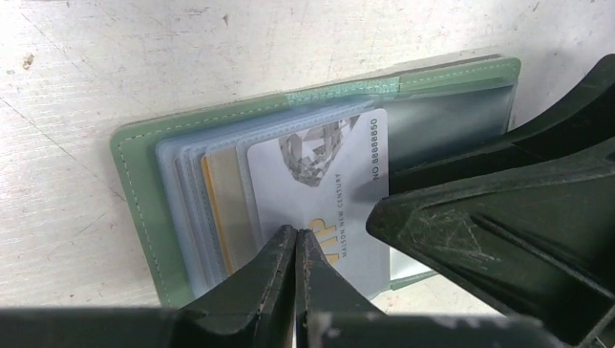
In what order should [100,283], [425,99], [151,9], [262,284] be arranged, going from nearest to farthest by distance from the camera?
1. [262,284]
2. [151,9]
3. [100,283]
4. [425,99]

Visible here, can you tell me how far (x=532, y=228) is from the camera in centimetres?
13.6

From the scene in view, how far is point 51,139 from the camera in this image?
0.12 m

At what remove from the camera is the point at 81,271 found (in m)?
0.14

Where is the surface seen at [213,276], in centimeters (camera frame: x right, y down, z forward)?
(-3.5, 3.8, 15.1)

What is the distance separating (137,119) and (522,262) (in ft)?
0.44

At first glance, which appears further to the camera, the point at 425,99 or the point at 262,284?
the point at 425,99

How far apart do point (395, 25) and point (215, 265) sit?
0.356 ft

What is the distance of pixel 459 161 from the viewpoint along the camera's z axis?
0.16m

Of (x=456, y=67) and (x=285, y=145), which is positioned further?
(x=456, y=67)

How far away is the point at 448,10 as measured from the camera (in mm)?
158

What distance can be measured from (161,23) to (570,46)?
182mm

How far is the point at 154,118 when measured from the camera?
0.13 meters

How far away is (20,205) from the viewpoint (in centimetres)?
12.2

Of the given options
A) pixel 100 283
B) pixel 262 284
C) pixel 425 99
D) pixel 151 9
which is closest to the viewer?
pixel 262 284

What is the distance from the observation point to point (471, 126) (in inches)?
6.98

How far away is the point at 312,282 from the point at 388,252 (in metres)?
0.09

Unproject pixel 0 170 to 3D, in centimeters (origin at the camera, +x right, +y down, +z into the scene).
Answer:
(-8.7, -0.1, 11.7)

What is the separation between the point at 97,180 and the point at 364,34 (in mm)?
101

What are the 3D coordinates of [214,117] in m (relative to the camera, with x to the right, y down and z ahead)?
(-0.030, -0.019, 0.136)

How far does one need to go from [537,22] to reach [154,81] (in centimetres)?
16.0

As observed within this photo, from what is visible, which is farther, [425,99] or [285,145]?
[425,99]

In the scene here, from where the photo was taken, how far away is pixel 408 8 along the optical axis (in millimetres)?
150
